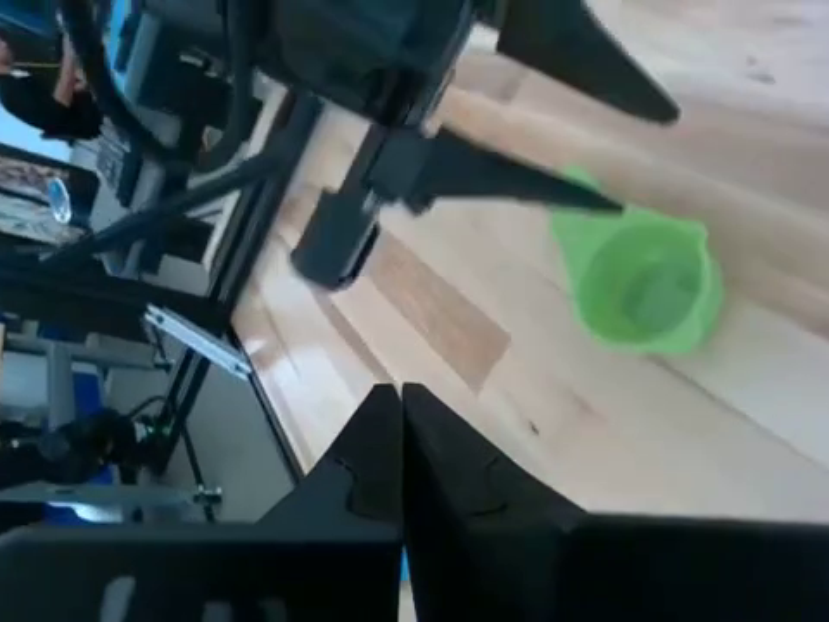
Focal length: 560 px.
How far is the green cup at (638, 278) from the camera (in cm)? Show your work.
Actual size ~ 7.3 cm
Edge pixels: (633, 207), (644, 352)
Size in the image = sqrt((644 - 633)**2 + (352 - 207)**2) = 145 px
Distance = focal length * actual size / size in the image = 560 * 7.3 / 145 = 28.2 cm
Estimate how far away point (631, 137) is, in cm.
32.4
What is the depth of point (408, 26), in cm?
18.8
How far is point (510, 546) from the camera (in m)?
0.052
